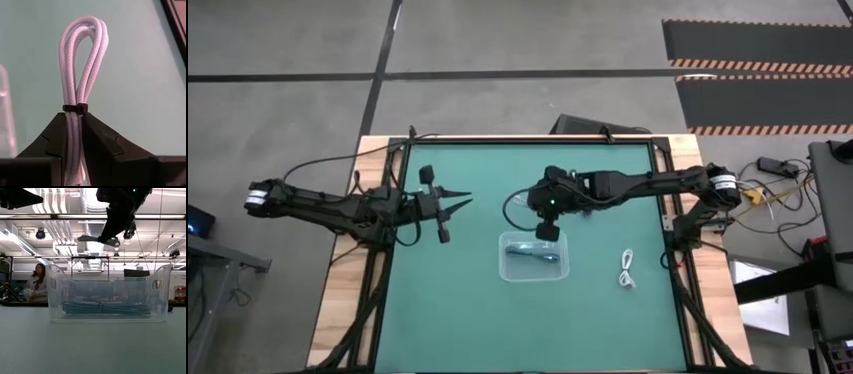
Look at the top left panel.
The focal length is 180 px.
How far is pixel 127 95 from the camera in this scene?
333 millimetres

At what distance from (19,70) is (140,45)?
0.24m

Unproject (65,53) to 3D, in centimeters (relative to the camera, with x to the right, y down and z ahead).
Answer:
(-1.7, -2.4, 10.7)

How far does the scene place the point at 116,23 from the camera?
0.36 m

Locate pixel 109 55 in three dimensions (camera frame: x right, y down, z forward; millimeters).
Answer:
(30, -69, 341)

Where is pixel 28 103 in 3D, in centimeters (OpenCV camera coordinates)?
(-10.1, 1.6, 26.7)

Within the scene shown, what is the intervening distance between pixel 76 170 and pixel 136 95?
263mm

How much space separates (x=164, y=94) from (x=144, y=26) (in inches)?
5.68

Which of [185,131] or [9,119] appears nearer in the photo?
[9,119]

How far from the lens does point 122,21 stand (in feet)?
1.21

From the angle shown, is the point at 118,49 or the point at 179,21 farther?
the point at 179,21

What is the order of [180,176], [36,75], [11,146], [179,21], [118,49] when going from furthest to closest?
[179,21]
[118,49]
[36,75]
[11,146]
[180,176]

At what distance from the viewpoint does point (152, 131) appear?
1.088 ft

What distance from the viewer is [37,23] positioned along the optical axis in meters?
0.30

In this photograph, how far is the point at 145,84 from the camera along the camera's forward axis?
35.2 centimetres

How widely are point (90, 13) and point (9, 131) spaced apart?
0.26m

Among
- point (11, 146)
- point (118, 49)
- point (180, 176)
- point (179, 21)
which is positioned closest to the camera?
point (180, 176)

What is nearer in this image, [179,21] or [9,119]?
[9,119]

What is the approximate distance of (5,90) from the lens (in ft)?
0.85

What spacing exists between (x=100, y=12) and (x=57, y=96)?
19.4 cm

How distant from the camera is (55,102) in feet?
0.93

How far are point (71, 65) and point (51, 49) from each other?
0.21 metres

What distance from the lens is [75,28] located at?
4.47 inches
